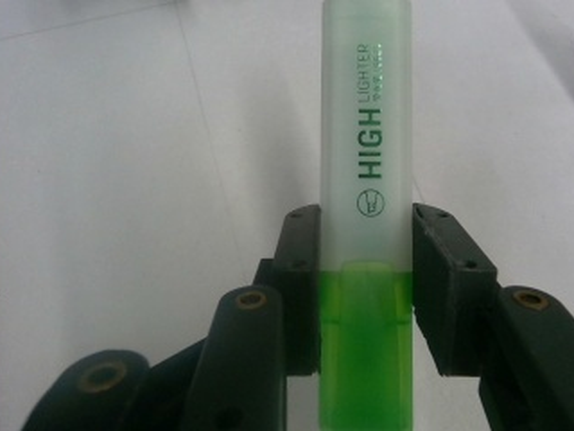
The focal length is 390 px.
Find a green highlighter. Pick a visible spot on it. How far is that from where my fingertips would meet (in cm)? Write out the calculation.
Where the fingertips would meet: pixel (362, 237), depth ≈ 11.2 cm
Green highlighter: pixel (365, 284), depth ≈ 8.1 cm
Ahead = object depth - fingertip depth = 8.1 - 11.2 = -3.1 cm
Right of the fingertips ≈ -0.2 cm
Down from the fingertips ≈ 0.8 cm
Distance = sqrt(ahead^2 + right^2 + down^2) = sqrt((-3.1)^2 + (-0.2)^2 + 0.8^2) = 3.2 cm
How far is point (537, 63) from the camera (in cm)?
22.1
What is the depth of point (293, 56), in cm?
22.1
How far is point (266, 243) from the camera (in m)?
0.182
